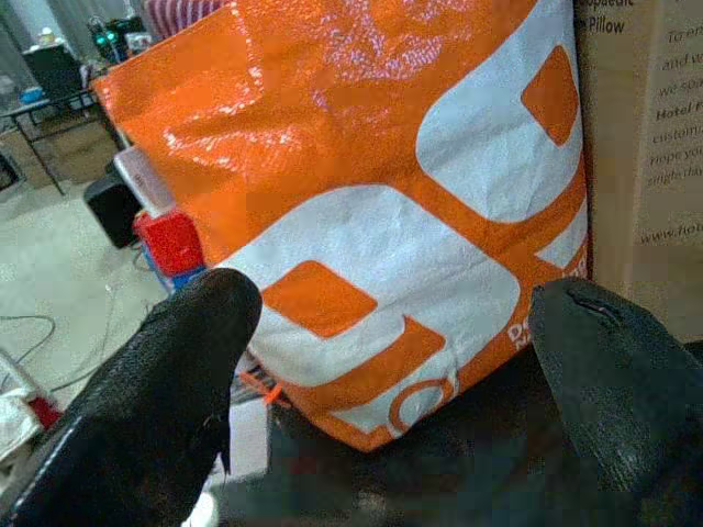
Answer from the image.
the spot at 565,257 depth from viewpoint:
353 millimetres
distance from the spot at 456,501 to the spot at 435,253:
185 millimetres
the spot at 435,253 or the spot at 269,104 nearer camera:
the spot at 269,104
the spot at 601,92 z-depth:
305 millimetres
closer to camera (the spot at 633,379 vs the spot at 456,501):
the spot at 633,379
